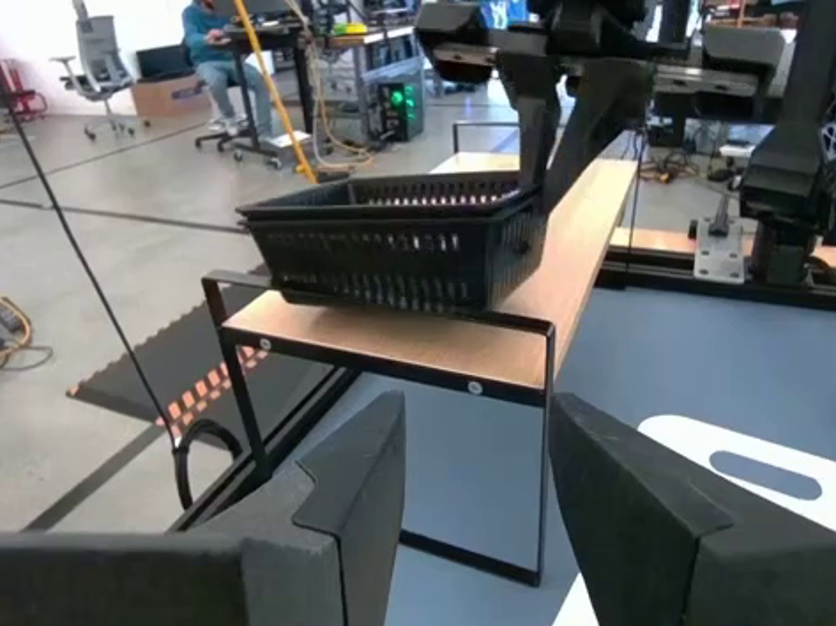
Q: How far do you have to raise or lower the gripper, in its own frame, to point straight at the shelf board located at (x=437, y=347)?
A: Down: 6.0 cm.
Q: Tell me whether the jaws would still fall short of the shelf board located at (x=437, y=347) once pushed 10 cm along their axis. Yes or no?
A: Yes.
